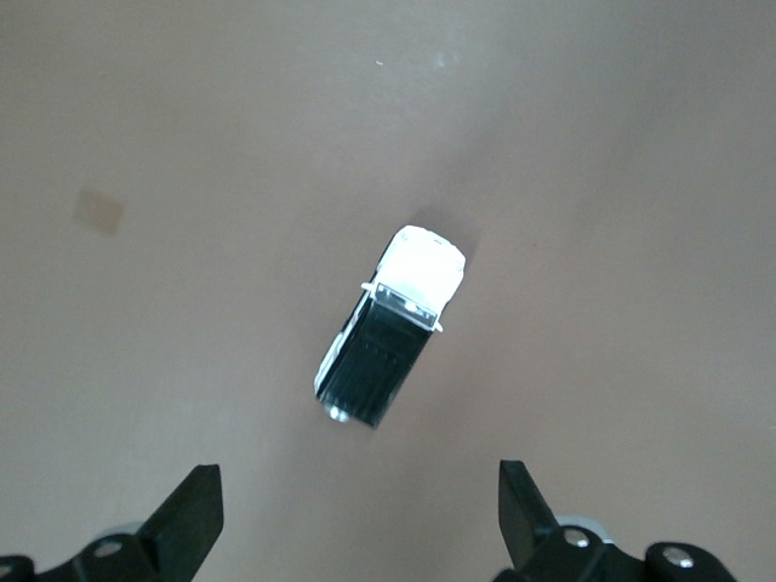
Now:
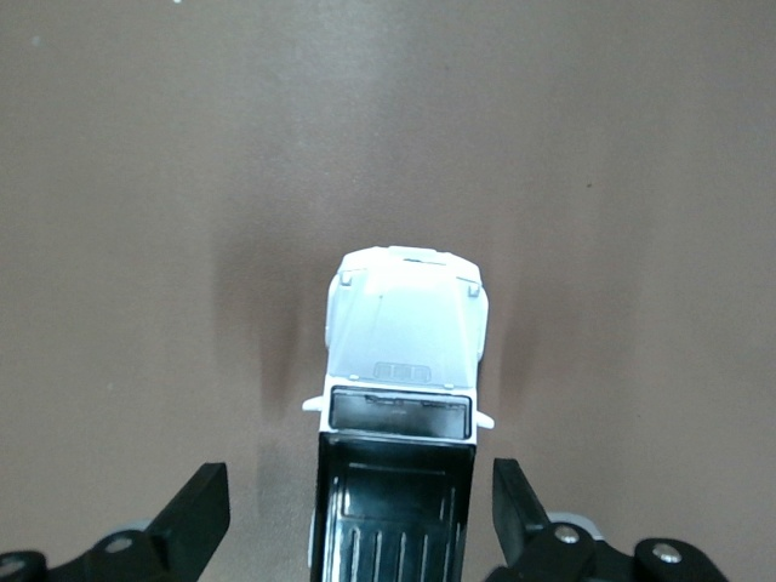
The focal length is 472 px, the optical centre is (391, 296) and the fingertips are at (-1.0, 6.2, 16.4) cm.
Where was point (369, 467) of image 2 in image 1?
[384, 321]
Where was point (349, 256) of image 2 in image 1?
[408, 227]
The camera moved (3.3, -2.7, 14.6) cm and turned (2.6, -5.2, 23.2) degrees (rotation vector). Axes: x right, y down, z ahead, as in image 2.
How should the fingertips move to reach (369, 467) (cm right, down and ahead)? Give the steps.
Same point in image 1: (384, 321)
Lens distortion: small
With the camera's turn undone = (384, 321) rotated by (-2.6, 5.2, -23.2) degrees = (441, 334)
Disparity in y = 334 - 467 = -133 px
Pixels from centre = 334 - 296 = 38 px
Depth = (focal length * move down - pixels from centre * move ahead) / disparity = (472 * (-2.7) - 38 * 14.6) / (-133) = (-1274.4 - 554.8) / (-133) = -1829.2 / (-133) = 13.8 cm
Right of the camera = (x - centre x) * depth / focal length = (369 - 391) * 13.8 / 472 = -0.6 cm
Down from the camera = (y - centre y) * depth / focal length = (467 - 296) * 13.8 / 472 = 5.0 cm
From the fingertips = (right, down, depth) - fingertips = (-0.6, 5.0, 13.8) - (-1.0, 6.2, 16.4) = (0.4, -1.2, -2.6) cm
Is that point where the fingertips would close? maybe
